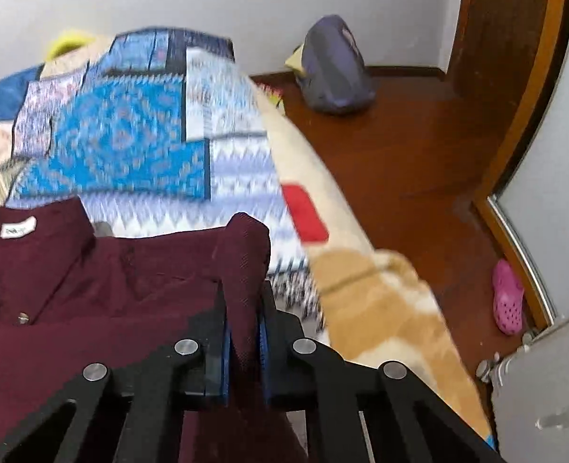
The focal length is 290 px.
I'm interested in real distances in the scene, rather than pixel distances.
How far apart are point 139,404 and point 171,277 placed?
164 mm

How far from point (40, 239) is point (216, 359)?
0.779 ft

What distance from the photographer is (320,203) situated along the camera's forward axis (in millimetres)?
380

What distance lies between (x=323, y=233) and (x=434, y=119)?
1.326 m

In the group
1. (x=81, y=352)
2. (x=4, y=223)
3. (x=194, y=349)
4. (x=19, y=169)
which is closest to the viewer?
(x=194, y=349)

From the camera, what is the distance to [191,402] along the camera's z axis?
2.40 inches

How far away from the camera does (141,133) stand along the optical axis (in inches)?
14.80

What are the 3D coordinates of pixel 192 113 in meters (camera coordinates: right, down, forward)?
(-0.138, -0.182, 0.407)

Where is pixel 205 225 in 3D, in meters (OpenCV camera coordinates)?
(-0.081, -0.006, 0.291)

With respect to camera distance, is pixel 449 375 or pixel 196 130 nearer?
pixel 449 375

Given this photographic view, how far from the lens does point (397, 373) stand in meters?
0.067

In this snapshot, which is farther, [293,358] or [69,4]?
[69,4]

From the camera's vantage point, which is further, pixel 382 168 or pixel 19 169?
pixel 382 168

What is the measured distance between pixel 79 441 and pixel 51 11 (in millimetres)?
1443

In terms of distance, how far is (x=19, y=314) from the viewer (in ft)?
0.532

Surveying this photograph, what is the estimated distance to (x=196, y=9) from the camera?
36.62 inches

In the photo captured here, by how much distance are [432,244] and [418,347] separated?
2.491 ft

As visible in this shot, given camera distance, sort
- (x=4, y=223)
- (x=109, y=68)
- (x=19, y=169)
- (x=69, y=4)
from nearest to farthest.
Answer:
(x=4, y=223) < (x=19, y=169) < (x=109, y=68) < (x=69, y=4)

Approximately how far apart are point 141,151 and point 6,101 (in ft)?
1.433

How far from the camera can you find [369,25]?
47.25 inches

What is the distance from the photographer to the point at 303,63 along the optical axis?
116.9cm

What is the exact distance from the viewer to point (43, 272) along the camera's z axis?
0.602ft

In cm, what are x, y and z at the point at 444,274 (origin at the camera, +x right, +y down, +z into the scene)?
(50.9, 13.5, 81.0)
